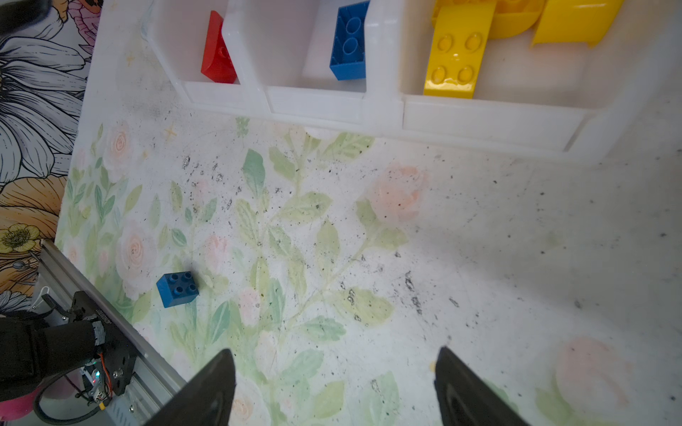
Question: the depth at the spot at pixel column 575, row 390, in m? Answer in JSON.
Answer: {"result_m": 0.146}

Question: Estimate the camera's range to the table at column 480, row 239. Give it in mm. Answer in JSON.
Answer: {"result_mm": 171}

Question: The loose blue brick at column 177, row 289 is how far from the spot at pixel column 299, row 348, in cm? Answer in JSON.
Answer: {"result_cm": 16.2}

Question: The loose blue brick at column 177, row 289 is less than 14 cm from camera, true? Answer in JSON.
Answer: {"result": false}

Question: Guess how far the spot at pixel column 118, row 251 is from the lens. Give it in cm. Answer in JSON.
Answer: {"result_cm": 38.3}

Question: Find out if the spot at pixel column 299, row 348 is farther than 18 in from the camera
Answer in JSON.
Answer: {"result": false}

